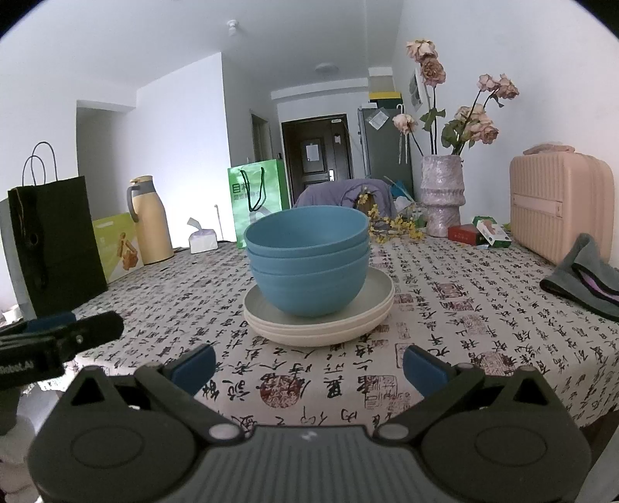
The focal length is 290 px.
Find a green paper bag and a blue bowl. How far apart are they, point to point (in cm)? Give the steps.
Green paper bag: at (259, 187), depth ≈ 90.0 cm
Blue bowl: at (317, 294), depth ≈ 31.5 cm
Difference across the image ≈ 36.1 cm
Depth difference = 90.0 - 31.5 = 58.5 cm
Total distance = √(difference across the image² + depth difference²) = √(36.1² + 58.5²) = 68.7 cm
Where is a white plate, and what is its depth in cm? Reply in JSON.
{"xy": [323, 337], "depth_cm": 30.8}
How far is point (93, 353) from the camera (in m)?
0.353
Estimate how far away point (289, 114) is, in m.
4.857
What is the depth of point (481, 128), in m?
0.572
